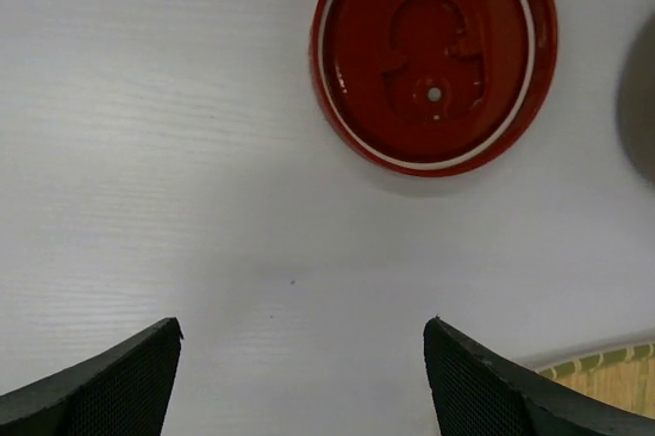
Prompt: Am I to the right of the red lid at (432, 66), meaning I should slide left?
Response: No

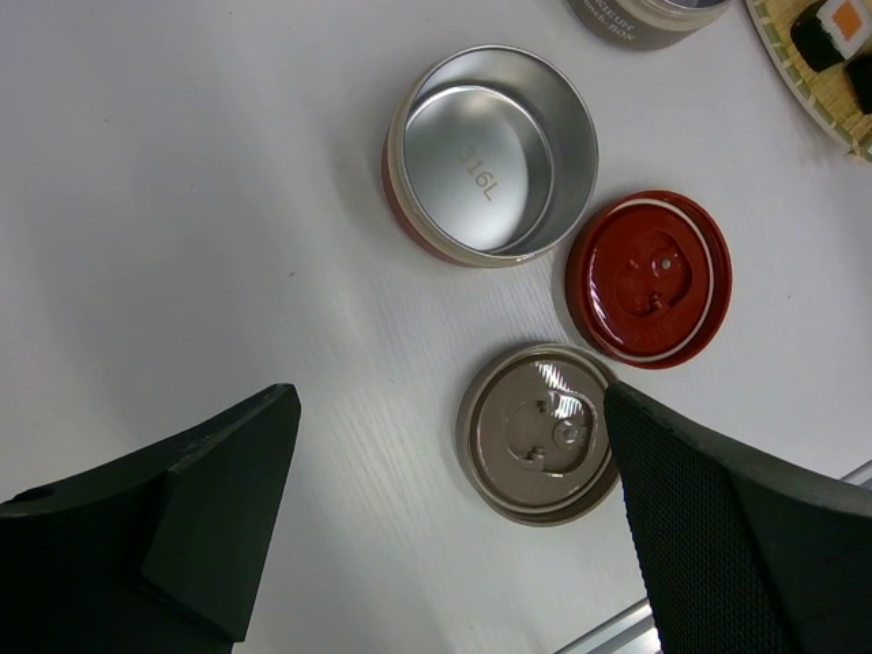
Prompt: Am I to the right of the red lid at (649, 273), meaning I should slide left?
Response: No

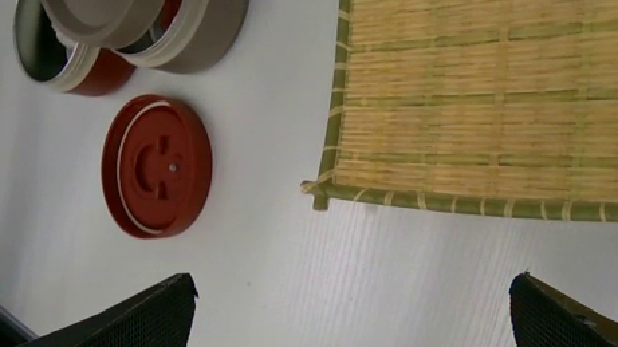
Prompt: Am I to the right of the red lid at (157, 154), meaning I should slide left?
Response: Yes

